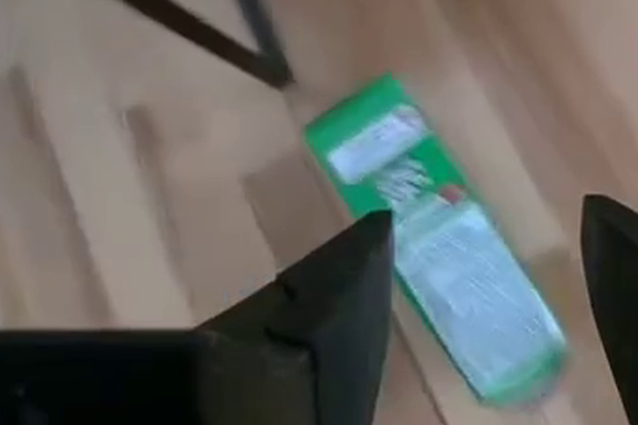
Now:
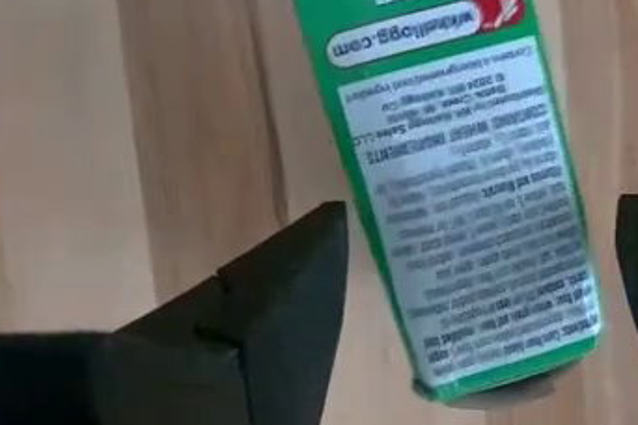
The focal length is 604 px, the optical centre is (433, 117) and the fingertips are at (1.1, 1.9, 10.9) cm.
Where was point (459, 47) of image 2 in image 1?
[441, 217]
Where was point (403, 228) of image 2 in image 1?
[444, 319]
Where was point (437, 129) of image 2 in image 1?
[443, 261]
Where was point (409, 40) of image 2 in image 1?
[419, 223]
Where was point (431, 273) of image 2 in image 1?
[465, 337]
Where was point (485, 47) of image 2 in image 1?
[452, 212]
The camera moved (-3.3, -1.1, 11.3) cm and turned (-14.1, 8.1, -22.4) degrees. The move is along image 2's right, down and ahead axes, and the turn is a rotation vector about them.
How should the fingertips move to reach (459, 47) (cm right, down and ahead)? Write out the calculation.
Match in image 1: (441, 217)
Lens distortion: small
Corrected for the turn = (441, 217) rotated by (14.1, -8.1, 22.4) degrees = (347, 50)
Parallax in x = 347 - 459 = -112 px
Pixels from centre = 347 - 433 = -86 px
Depth = (focal length × move right - pixels from centre × move ahead) / parallax = (604 × (-3.3) - (-86) × 11.3) / (-112) = (-1993.2 - (-971.8)) / (-112) = -1021.4 / (-112) = 9.1 cm
Right of the camera = (x - centre x) × depth / focal length = (459 - 433) × 9.1 / 604 = 0.4 cm
Down from the camera = (y - centre y) × depth / focal length = (47 - 117) × 9.1 / 604 = -1.1 cm
Offset = (right, down, depth) - fingertips = (0.4, -1.1, 9.1) - (1.1, 1.9, 10.9) = (-0.7, -3.0, -1.8) cm
Is that point where the fingertips would close? no
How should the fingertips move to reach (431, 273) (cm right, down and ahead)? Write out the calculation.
Match in image 1: (465, 337)
Lens distortion: small
Corrected for the turn = (465, 337) rotated by (14.1, -8.1, 22.4) degrees = (327, 164)
Parallax in y = 164 - 273 = -109 px
Pixels from centre = 164 - 117 = 47 px
Depth = (focal length × move down - pixels from centre × move ahead) / parallax = (604 × (-1.1) - 47 × 11.3) / (-109) = (-664.4 - 531.1) / (-109) = -1195.5 / (-109) = 11.0 cm
Right of the camera = (x - centre x) × depth / focal length = (431 - 433) × 11.0 / 604 = 0.0 cm
Down from the camera = (y - centre y) × depth / focal length = (273 - 117) × 11.0 / 604 = 2.8 cm
Offset = (right, down, depth) - fingertips = (0.0, 2.8, 11.0) - (1.1, 1.9, 10.9) = (-1.1, 0.9, 0.1) cm
Is that point where the fingertips would close? yes
